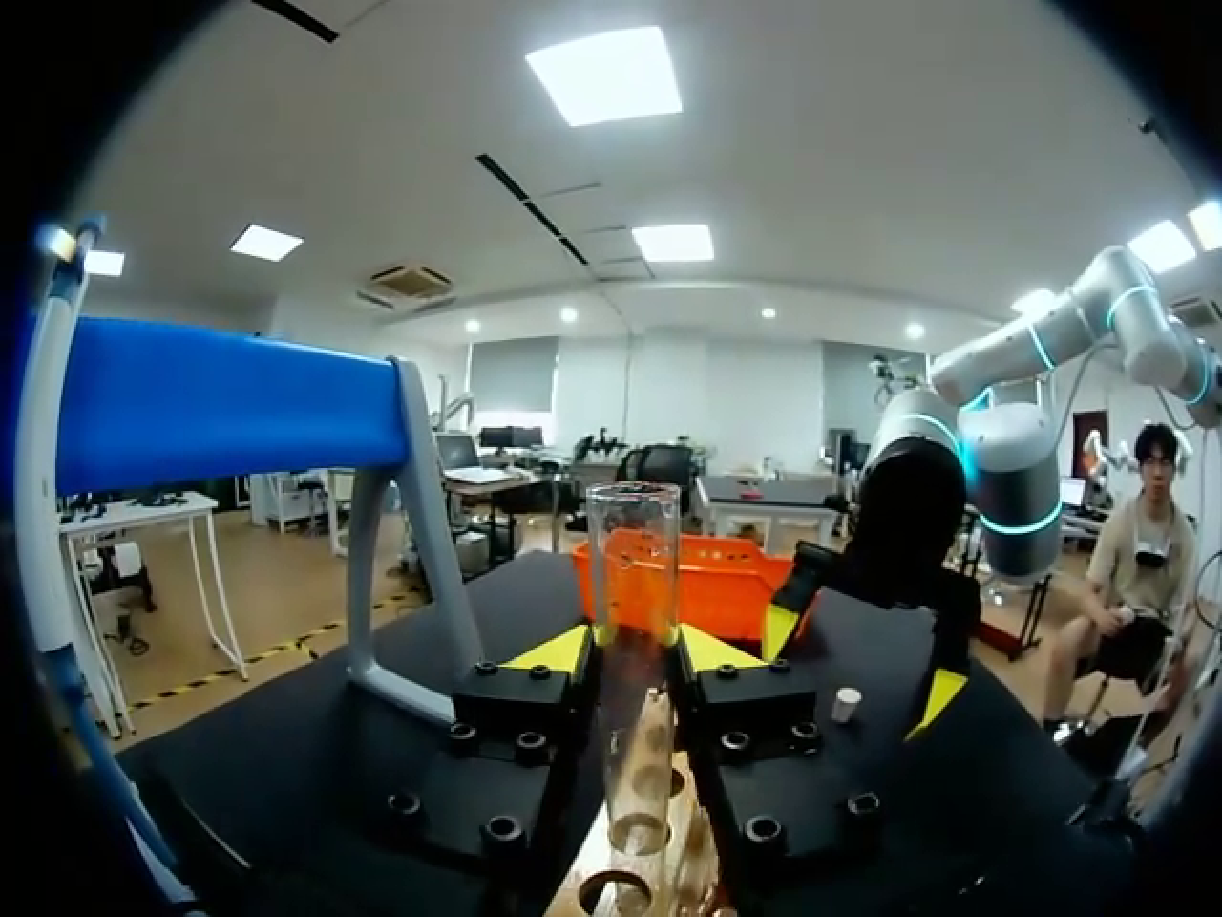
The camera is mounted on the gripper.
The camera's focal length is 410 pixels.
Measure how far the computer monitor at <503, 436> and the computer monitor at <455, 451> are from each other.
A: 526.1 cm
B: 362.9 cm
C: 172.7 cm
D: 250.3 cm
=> B
